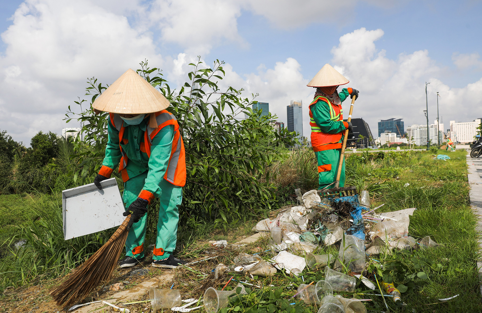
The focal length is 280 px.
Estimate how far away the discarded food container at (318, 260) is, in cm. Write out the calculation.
Edge pixels: (305, 259), (334, 260)
Real size ≈ 24.5 cm
Size in the image = √((334 − 305)² + (260 − 259)²) = 29 px
Distance from the camera = focal length × real size / size in the image = 280 × 24.5 / 29 = 236.6 cm
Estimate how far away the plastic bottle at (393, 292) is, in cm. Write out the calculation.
Edge pixels: (382, 282), (400, 302)
Real size ≈ 17.6 cm
Size in the image = √((400 − 382)² + (302 − 282)²) = 27 px
Distance from the camera = focal length × real size / size in the image = 280 × 17.6 / 27 = 182.5 cm
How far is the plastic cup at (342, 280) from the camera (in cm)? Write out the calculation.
Edge pixels: (325, 276), (355, 288)
Real size ≈ 22.8 cm
Size in the image = √((355 − 325)² + (288 − 276)²) = 32 px
Distance from the camera = focal length × real size / size in the image = 280 × 22.8 / 32 = 199.5 cm
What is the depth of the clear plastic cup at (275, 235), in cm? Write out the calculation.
Edge pixels: (276, 226), (274, 244)
Real size ≈ 18.9 cm
Size in the image = √((276 − 274)² + (244 − 226)²) = 18 px
Distance from the camera = focal length × real size / size in the image = 280 × 18.9 / 18 = 294.0 cm
